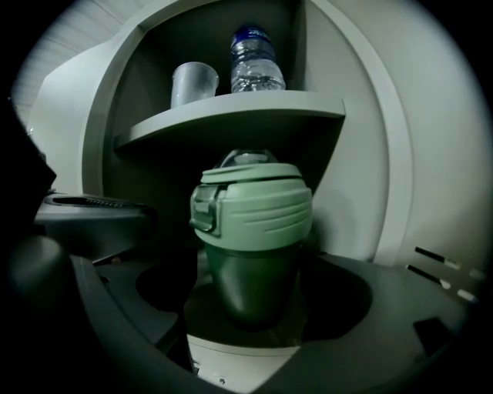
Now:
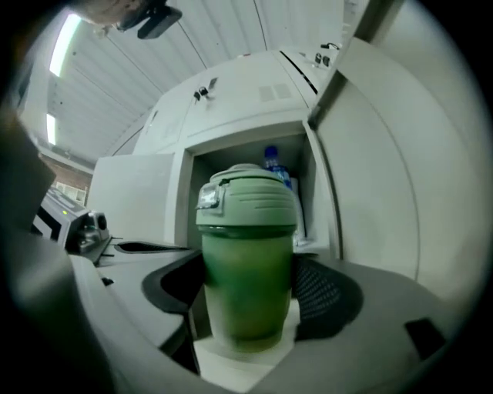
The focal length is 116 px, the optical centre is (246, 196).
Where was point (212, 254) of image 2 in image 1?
moved
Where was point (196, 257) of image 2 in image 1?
on the gripper
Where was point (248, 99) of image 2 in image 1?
out of view
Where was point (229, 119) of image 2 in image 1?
out of view
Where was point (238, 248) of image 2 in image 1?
moved
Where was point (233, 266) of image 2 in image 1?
moved
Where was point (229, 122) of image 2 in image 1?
out of view
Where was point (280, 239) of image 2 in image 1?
on the gripper
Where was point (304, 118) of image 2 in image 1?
out of view
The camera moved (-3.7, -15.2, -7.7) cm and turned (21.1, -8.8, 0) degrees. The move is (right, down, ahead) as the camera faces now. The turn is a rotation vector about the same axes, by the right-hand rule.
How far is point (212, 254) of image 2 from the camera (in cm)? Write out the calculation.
Same point in image 1: it moved, so can't triangulate
Estimated depth ~ 6.8 cm
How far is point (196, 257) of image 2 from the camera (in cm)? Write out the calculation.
Same point in image 1: it moves with the camera, so can't triangulate
Estimated depth ~ 7.2 cm
